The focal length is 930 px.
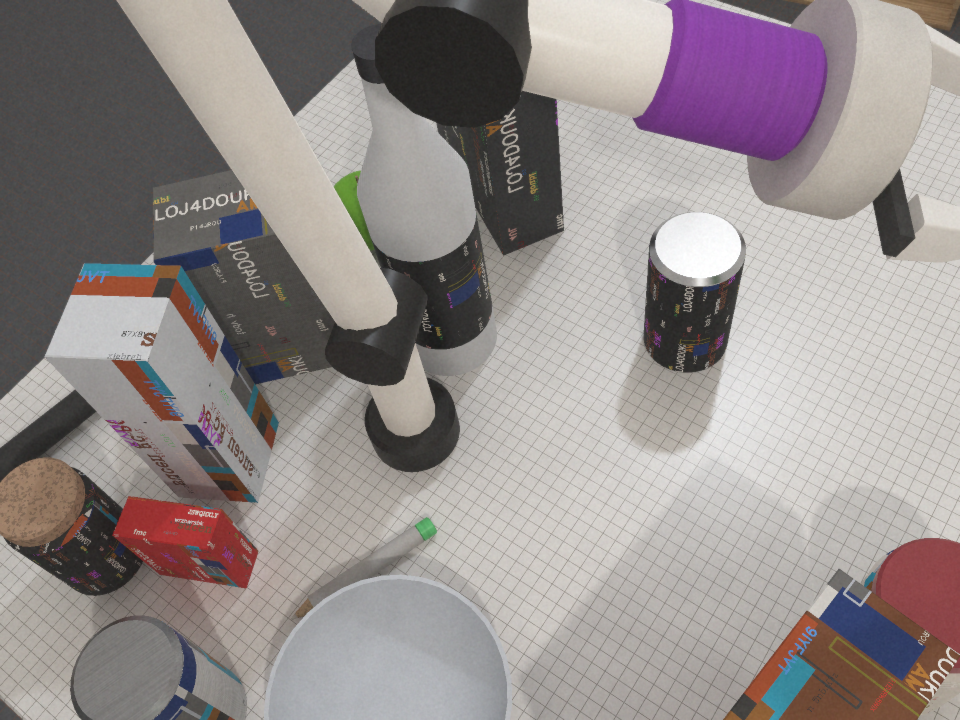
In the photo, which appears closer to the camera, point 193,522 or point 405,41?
point 405,41

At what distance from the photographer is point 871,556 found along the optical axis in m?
0.638

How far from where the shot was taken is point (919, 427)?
0.684 metres

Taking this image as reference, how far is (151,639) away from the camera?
53.7 cm

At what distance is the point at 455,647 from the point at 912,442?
36.2cm

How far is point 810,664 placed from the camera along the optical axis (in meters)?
0.400

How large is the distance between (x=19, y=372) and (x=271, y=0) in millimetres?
1063

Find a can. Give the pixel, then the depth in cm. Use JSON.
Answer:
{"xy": [692, 290], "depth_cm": 63.5}

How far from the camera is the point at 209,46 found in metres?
0.405

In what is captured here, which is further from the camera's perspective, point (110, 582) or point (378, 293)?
point (110, 582)

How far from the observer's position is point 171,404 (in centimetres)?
58.3

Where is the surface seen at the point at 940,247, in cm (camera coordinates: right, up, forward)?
(16.5, 4.0, 33.3)

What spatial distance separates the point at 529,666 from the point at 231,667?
0.208 meters

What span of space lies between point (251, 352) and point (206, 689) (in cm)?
26.7

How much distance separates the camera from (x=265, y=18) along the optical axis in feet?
7.079

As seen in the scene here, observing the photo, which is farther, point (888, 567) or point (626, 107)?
point (888, 567)

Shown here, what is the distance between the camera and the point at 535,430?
718 mm

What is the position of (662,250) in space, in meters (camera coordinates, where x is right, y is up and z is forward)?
(0.127, 0.076, 0.644)
